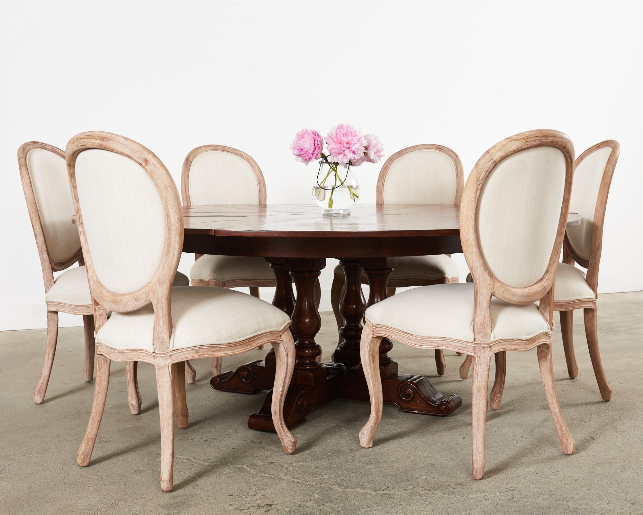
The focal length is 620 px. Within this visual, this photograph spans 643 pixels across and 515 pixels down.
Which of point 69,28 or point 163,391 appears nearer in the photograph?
point 163,391

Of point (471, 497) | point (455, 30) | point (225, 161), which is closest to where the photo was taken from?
point (471, 497)

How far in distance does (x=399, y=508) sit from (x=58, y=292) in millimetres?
1633

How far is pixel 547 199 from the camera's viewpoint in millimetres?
1773

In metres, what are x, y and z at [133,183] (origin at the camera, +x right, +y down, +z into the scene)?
(-0.51, -0.20, 1.67)

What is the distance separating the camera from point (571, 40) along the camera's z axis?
4785 millimetres

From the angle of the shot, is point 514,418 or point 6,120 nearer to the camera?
point 514,418

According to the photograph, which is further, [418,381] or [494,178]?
[418,381]

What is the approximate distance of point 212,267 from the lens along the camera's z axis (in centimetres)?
290

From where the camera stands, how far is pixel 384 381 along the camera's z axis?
2.46 m

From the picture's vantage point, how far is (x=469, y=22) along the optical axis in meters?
4.53

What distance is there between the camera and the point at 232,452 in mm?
2025

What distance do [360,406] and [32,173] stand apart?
1652 millimetres

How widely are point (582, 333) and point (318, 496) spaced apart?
2518mm

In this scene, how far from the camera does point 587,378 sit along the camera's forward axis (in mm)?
2820

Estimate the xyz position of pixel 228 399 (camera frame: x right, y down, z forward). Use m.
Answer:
(-0.39, 0.59, 2.58)

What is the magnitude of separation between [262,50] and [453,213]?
226cm

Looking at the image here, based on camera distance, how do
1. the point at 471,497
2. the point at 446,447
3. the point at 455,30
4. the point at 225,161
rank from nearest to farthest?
the point at 471,497, the point at 446,447, the point at 225,161, the point at 455,30

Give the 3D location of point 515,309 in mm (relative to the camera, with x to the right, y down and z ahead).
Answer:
(585, 157, 1861)

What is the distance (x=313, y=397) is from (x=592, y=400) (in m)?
1.15

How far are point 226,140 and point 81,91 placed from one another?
37.2 inches

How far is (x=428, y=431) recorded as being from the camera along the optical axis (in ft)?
7.22

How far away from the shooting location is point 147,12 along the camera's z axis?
12.8ft
